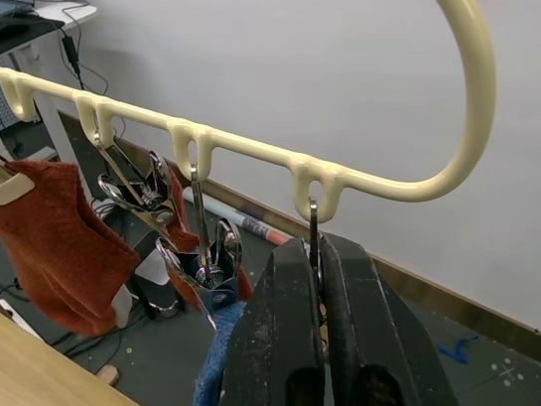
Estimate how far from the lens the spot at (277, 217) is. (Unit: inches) 48.1
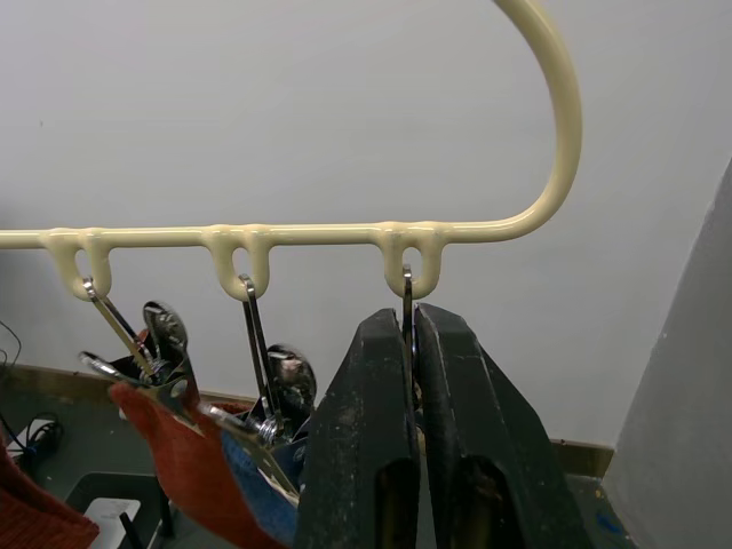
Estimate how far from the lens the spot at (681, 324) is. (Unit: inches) 28.4
